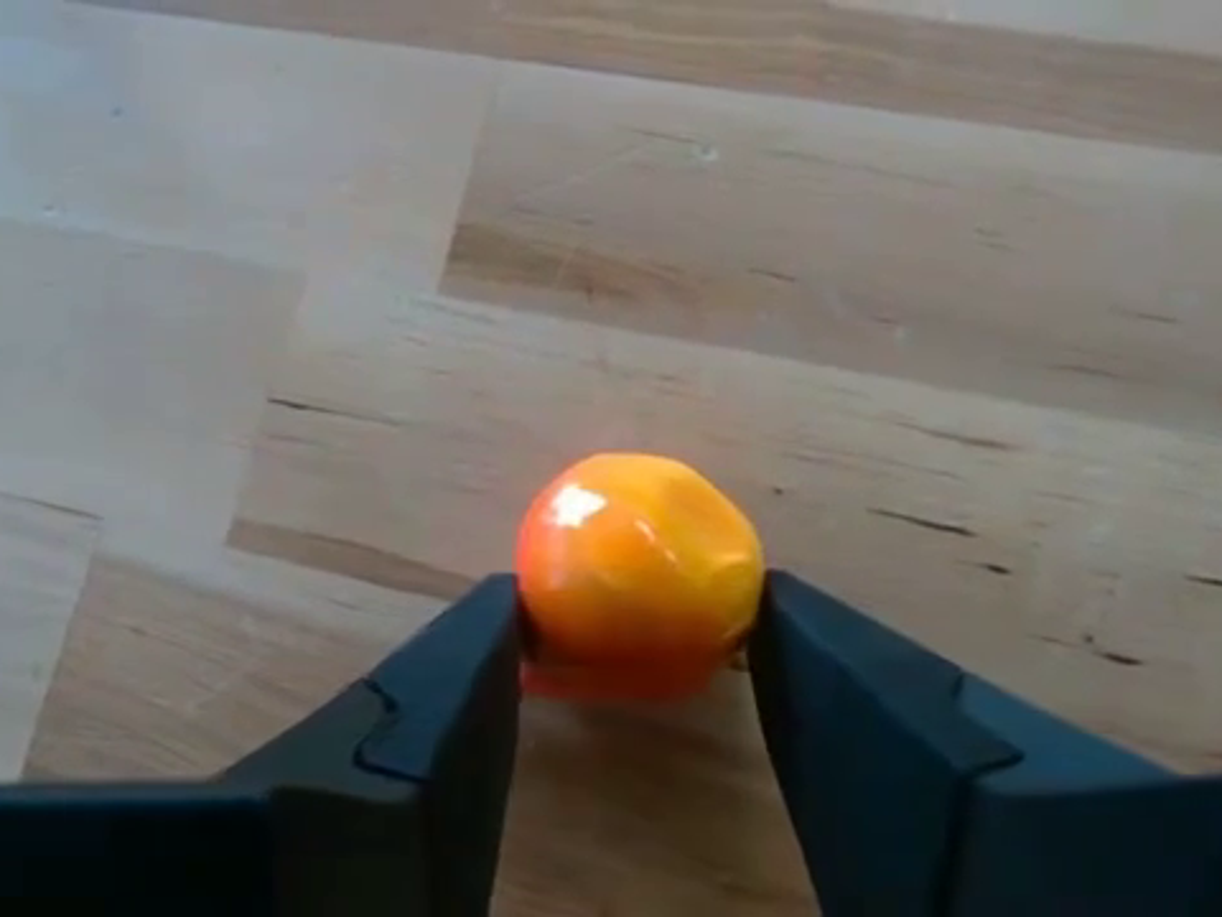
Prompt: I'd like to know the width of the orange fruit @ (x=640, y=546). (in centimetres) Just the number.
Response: 2.9

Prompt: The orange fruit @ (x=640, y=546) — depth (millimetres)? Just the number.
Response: 92

